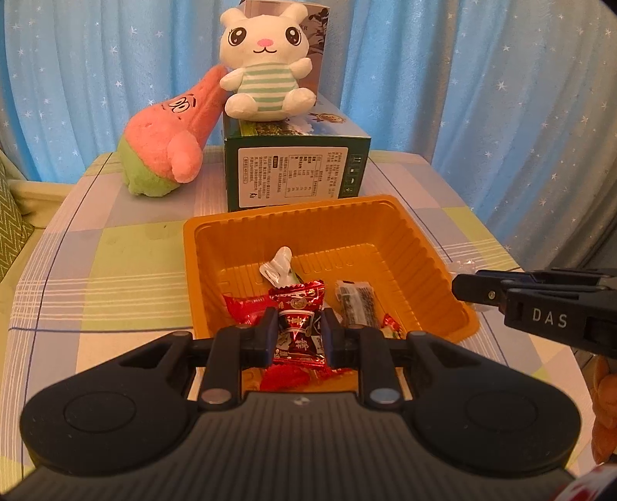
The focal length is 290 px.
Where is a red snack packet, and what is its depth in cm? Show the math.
Pixel: (299, 303)
Opposite edges: (296, 284), (296, 363)
Span in pixels = 363 - 284 = 79 px
Real span: about 4.5 cm
Depth = focal length * real span / span in pixels = 290 * 4.5 / 79 = 16.5 cm
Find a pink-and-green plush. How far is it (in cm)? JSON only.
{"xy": [161, 143], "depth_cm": 37.0}
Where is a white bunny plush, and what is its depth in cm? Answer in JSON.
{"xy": [266, 49], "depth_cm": 30.4}
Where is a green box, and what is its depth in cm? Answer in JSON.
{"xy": [311, 157], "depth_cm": 38.2}
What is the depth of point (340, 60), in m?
0.518
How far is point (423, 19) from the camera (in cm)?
47.1
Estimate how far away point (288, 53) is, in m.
0.315
